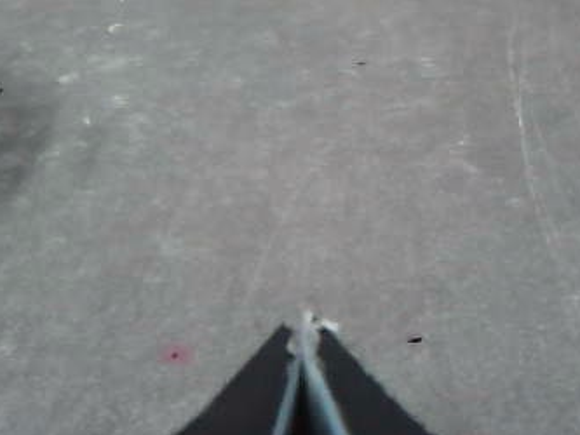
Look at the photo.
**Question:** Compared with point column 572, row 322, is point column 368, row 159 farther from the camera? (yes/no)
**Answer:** yes

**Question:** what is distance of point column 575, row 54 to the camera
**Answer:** approximately 47.5 cm

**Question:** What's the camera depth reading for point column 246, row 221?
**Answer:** approximately 36.1 cm

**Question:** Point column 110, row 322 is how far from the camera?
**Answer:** approximately 31.2 cm

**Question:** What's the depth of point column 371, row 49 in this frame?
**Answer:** approximately 50.5 cm

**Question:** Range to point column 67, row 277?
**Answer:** approximately 33.8 cm

